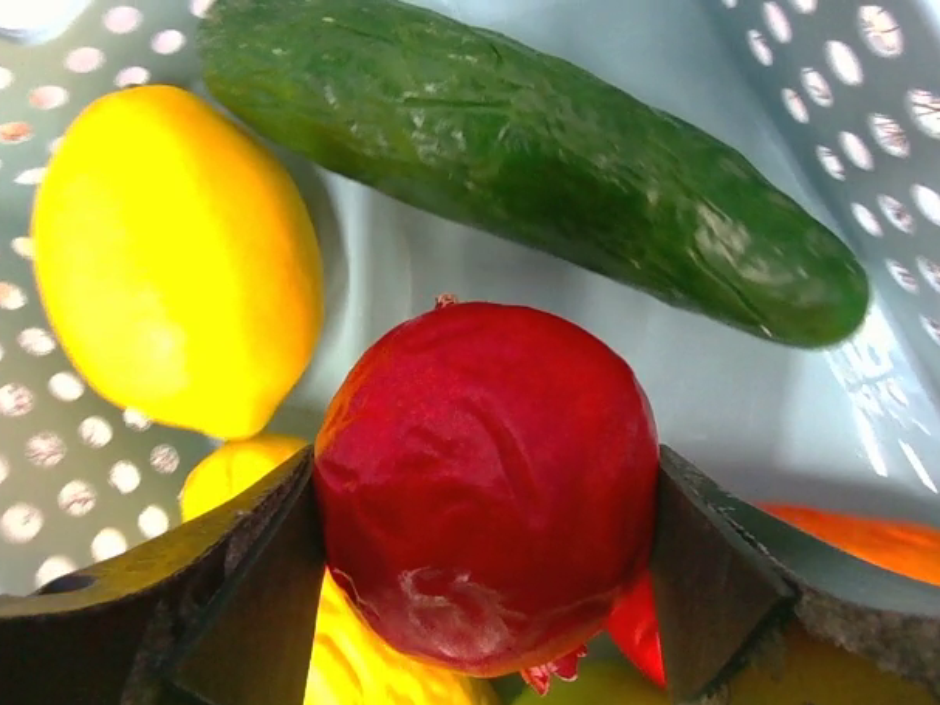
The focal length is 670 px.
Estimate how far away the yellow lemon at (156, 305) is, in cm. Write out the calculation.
Physical span ≈ 7.4 cm
Opposite edges: (110, 400), (243, 133)
Span in pixels = √((243 - 110)² + (400 - 133)²) = 298 px
Depth = focal length × physical span / span in pixels = 670 × 7.4 / 298 = 16.6 cm
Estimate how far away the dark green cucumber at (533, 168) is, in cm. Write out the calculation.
Physical span ≈ 4.0 cm
Opposite edges: (506, 239), (573, 64)
Span in pixels = √((573 - 506)² + (239 - 64)²) = 187 px
Depth = focal length × physical span / span in pixels = 670 × 4.0 / 187 = 14.3 cm
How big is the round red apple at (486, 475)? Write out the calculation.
Physical span ≈ 6.4 cm
Opposite edges: (483, 303), (491, 676)
Span in pixels = √((491 - 483)² + (676 - 303)²) = 373 px
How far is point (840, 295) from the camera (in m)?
0.15
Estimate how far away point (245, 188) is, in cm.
15.9
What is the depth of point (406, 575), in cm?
10.7
